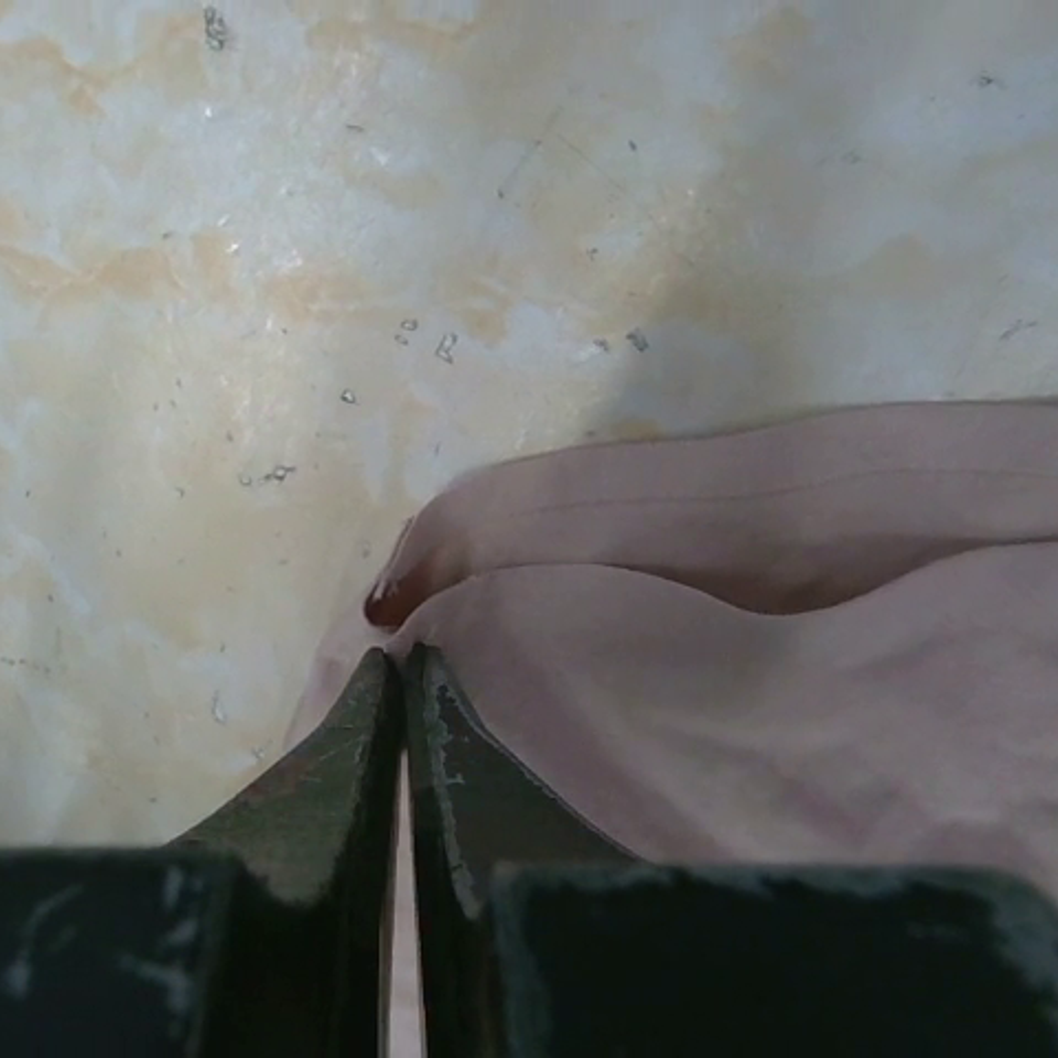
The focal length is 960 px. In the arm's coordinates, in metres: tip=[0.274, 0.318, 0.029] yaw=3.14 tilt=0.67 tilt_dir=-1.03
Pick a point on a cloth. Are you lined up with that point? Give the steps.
Cloth: at (935, 633)
Going straight down, the gripper lands at: (437, 636)
Gap right in the image ≈ 0.073 m
Gap up in the image ≈ 0.014 m
Image right, in the arm's axes = (cos(yaw), sin(yaw)) = (cos(3.14), sin(3.14)) = (-1.000, 0.002)
Image up, in the arm's axes = (-sin(yaw), cos(yaw)) = (-0.002, -1.000)
Move = gap right * image right + gap up * image up = 0.073 * (-1.000, 0.002) + 0.014 * (-0.002, -1.000) = (-0.073, -0.014) m
Target = tip + move = (0.274, 0.318) + (-0.073, -0.014) = (0.201, 0.304) m
Distance to move = sqrt((-0.073)^2 + (-0.014)^2) = 0.074 m
Lined up (within 0.02 m)? 0.074 >= 0.02, so no
